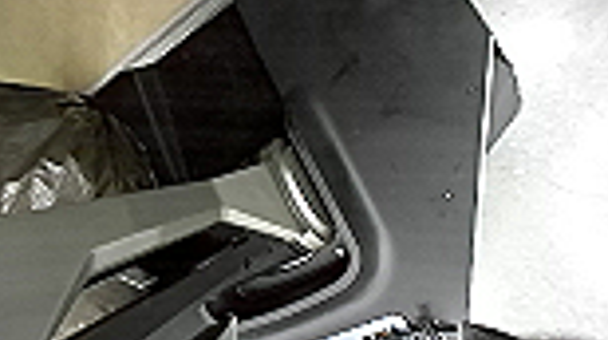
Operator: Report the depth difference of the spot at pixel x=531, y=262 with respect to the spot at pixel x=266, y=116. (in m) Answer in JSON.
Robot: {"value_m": 0.199}
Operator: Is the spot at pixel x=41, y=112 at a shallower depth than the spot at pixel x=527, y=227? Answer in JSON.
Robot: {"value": true}
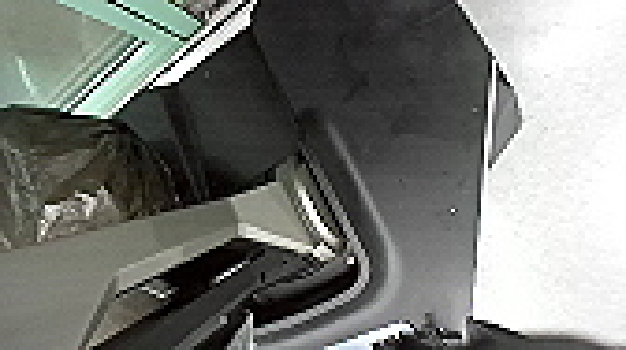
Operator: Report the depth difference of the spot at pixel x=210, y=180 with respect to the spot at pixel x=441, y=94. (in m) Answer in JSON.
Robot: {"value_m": 0.137}
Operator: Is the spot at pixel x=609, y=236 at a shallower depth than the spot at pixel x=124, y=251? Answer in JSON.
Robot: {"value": false}
